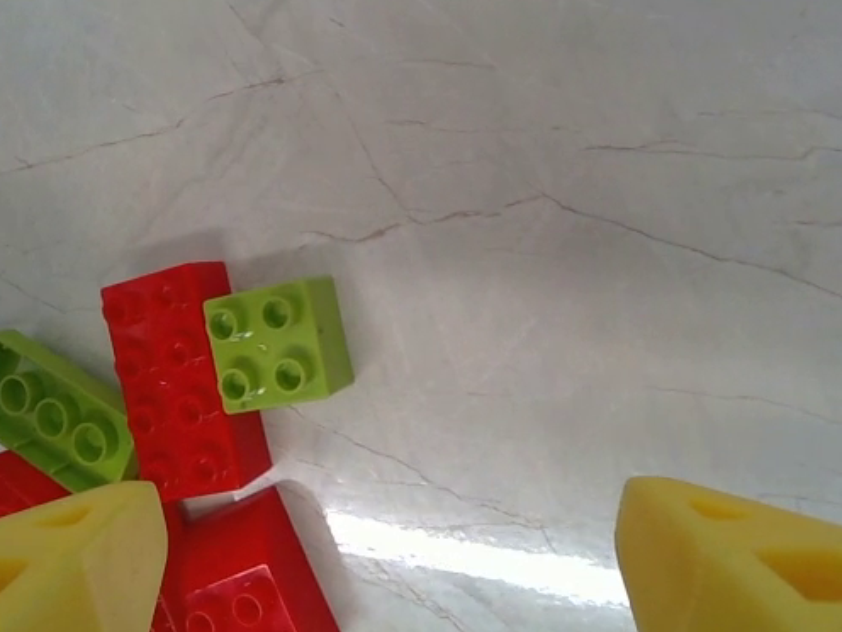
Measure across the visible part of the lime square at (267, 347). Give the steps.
Real size ≈ 3.6 cm
Opposite edges: (214, 359), (344, 332)
Apparent size = sqrt((344 - 214)^2 + (359 - 332)^2) = 133 px
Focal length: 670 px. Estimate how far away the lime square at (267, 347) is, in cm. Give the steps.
Distance from the camera = focal length * real size / apparent size = 670 * 3.6 / 133 = 18.1 cm
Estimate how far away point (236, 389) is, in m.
0.178
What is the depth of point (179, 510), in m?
0.206
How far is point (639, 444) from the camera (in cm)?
16.6
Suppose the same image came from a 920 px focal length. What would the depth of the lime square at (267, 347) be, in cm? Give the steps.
Distance from the camera = focal length * real size / apparent size = 920 * 3.6 / 133 = 24.9 cm
